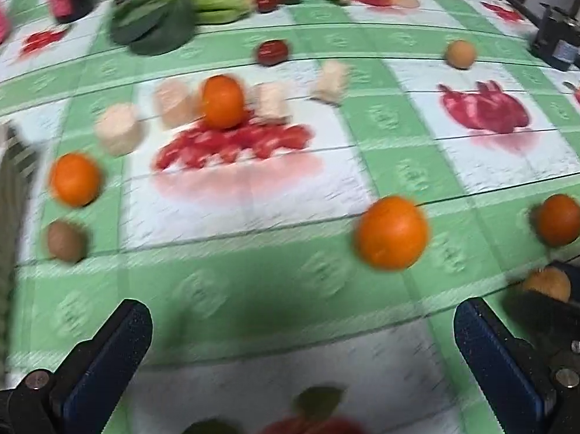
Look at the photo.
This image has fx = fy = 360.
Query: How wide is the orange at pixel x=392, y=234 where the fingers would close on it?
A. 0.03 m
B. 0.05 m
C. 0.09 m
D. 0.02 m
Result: A.
